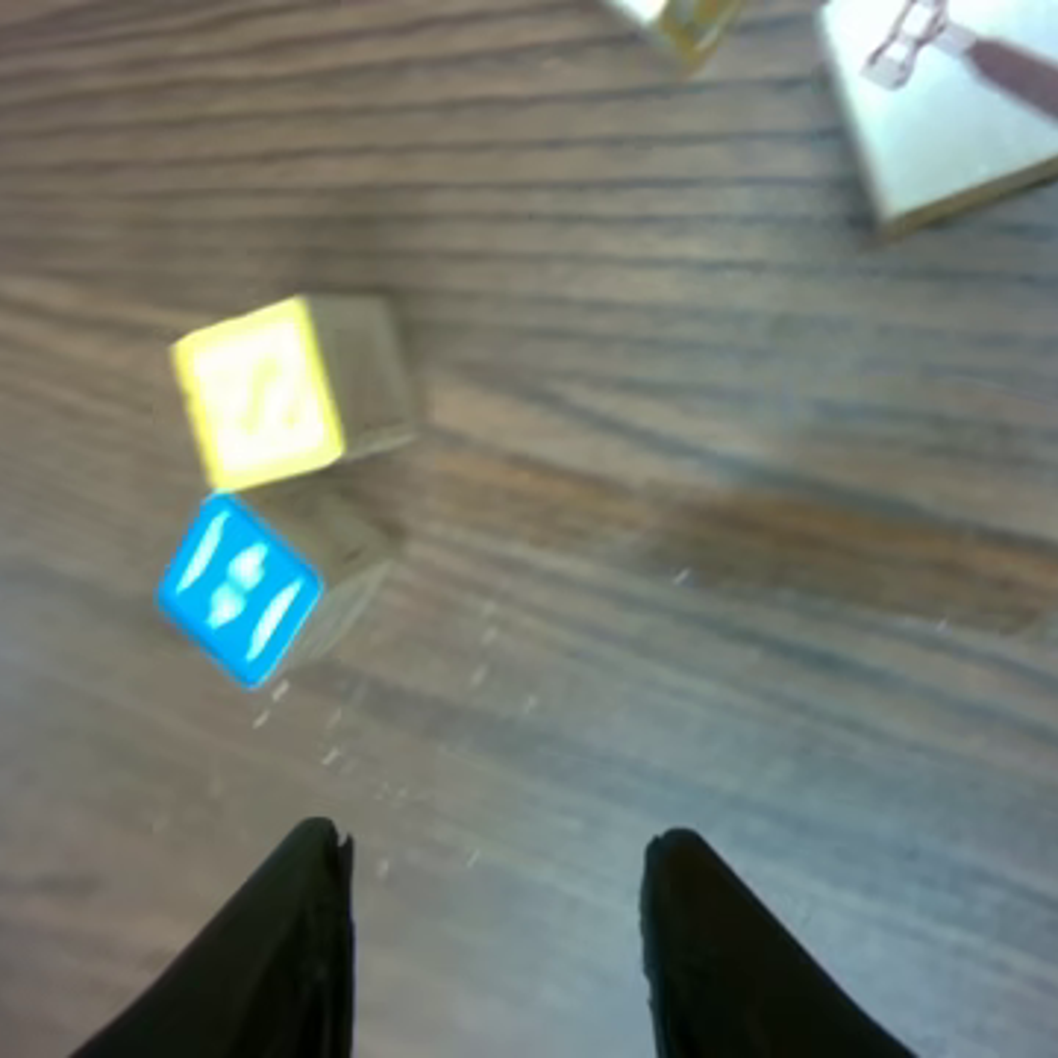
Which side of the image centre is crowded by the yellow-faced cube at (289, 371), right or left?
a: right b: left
b
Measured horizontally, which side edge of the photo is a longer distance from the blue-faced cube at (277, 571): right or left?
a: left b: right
b
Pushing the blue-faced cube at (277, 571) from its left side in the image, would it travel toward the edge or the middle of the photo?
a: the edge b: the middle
b
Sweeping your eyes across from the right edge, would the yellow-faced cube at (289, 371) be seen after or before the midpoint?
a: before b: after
b
